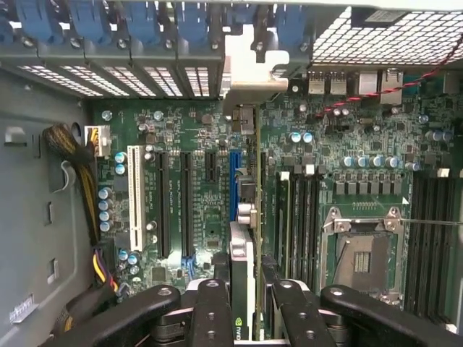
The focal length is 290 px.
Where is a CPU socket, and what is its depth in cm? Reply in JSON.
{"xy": [362, 259], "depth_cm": 25.8}
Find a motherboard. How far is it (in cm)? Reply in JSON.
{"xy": [195, 144], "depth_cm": 24.0}
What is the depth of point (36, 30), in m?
0.11
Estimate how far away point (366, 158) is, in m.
0.25
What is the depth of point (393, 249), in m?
0.26
